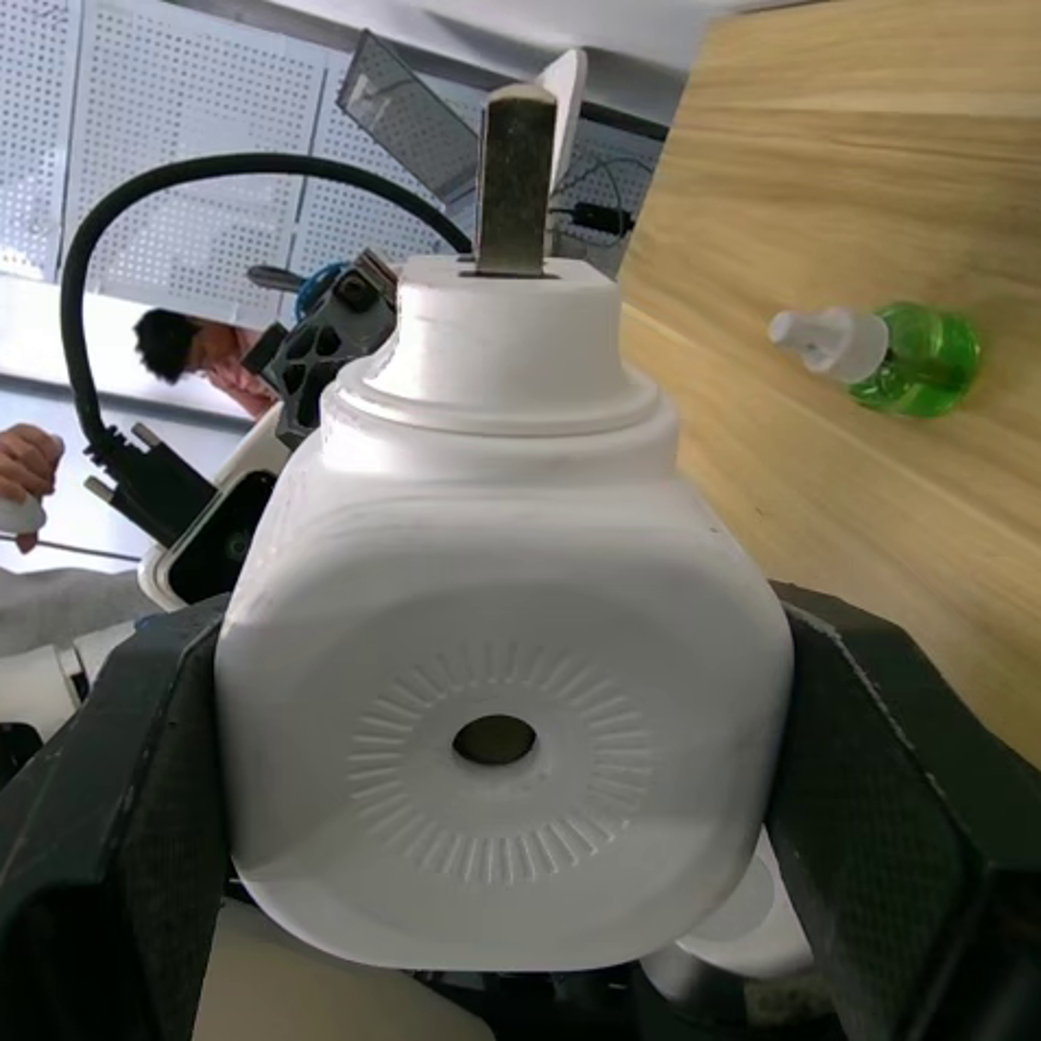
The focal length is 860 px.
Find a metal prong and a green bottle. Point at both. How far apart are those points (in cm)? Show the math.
Metal prong: at (522, 180), depth: about 7.8 cm
Green bottle: at (904, 359), depth: about 33.2 cm
Gap across the image: about 18.5 cm
Depth gap = 33.2 - 7.8 = 25.4 cm
Straight-line distance = sqrt(gap across the image^2 + depth gap^2) = sqrt(18.5^2 + 25.4^2) = 31.4 cm
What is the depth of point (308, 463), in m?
0.093
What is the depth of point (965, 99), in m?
0.357
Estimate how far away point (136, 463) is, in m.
0.244
